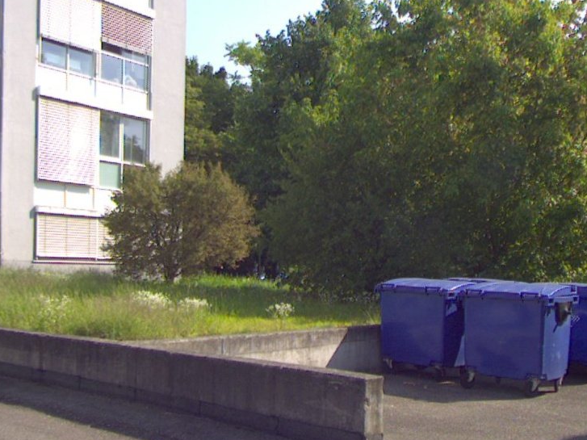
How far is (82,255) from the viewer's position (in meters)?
23.0

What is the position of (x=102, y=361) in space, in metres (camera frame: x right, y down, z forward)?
(-1.96, 1.38, 8.02)

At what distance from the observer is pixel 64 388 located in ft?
26.7

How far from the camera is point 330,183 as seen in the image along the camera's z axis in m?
16.8

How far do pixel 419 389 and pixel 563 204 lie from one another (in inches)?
256

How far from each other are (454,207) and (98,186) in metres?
12.0

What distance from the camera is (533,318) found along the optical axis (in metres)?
9.88

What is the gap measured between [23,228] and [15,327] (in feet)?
40.9

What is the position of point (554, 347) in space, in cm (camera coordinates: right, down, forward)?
(316, 150, 984)

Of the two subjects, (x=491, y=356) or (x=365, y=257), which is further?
(x=365, y=257)

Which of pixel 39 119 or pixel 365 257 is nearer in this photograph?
pixel 365 257

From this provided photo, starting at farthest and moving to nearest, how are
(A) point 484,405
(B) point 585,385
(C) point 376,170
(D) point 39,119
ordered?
(D) point 39,119, (C) point 376,170, (B) point 585,385, (A) point 484,405

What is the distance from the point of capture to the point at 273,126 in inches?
1342

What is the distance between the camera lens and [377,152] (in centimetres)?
1546

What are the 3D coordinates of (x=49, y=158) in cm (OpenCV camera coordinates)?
(-672, -162, 2190)

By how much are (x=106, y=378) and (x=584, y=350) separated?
6.80m

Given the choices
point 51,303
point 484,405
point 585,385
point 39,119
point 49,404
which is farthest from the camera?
point 39,119

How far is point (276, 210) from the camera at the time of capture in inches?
666

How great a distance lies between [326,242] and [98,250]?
9646mm

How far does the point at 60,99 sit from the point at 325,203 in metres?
9.67

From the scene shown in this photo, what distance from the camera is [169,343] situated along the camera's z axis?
330 inches

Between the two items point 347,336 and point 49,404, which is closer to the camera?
point 49,404

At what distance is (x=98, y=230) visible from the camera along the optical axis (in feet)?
76.4
